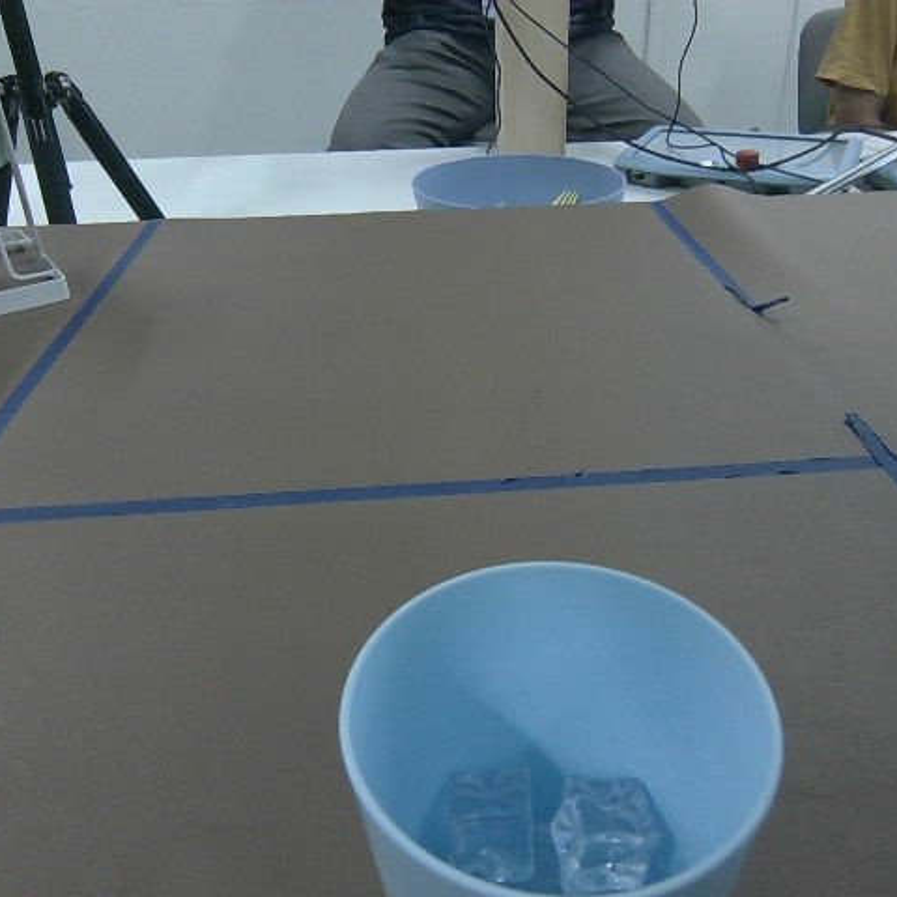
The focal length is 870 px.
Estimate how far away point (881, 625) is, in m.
0.29
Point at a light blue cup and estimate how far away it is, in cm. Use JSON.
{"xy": [567, 668], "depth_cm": 19.2}
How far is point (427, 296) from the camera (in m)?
0.55
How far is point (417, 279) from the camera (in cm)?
57.2
